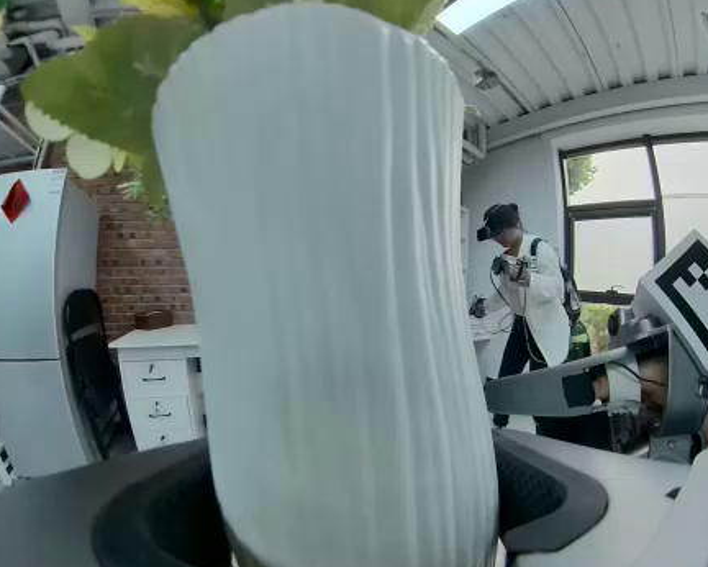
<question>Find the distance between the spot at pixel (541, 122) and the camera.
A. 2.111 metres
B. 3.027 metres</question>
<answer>A</answer>
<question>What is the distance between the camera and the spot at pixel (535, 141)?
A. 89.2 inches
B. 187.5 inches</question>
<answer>A</answer>
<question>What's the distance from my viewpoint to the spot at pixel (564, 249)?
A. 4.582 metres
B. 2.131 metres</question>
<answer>B</answer>
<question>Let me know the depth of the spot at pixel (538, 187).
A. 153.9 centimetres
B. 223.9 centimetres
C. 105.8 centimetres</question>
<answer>B</answer>
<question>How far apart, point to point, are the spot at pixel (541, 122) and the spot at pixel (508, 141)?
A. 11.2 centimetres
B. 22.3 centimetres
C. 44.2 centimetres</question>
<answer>C</answer>
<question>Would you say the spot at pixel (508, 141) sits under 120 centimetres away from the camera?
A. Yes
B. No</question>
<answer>B</answer>
